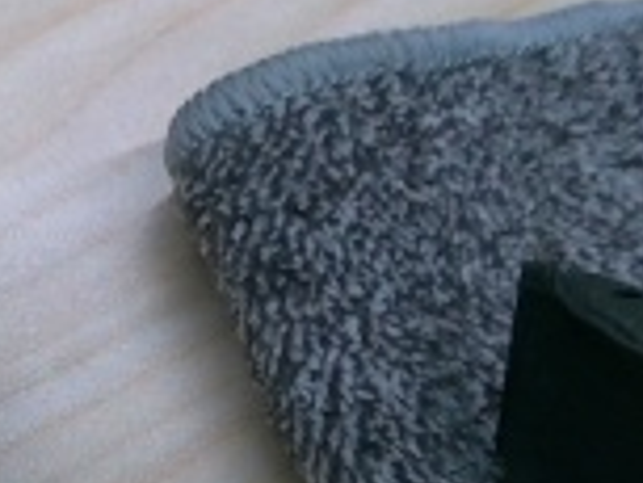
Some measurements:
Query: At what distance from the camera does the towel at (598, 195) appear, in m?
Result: 0.122
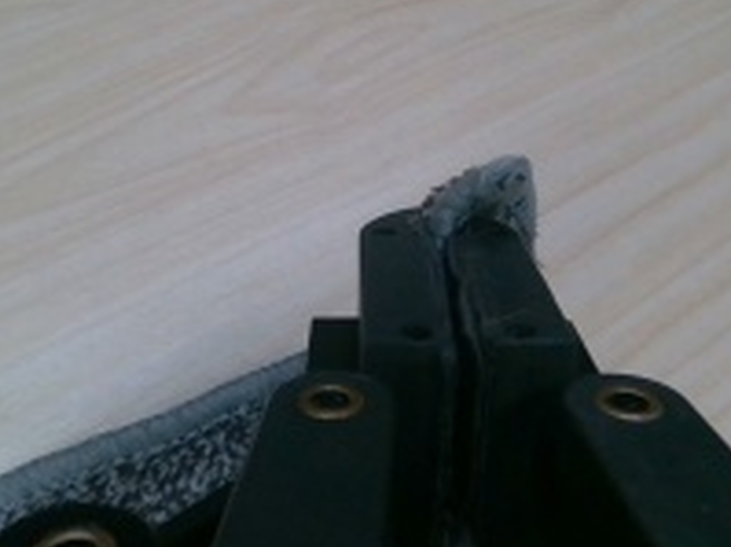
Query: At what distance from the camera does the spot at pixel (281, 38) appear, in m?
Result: 0.210
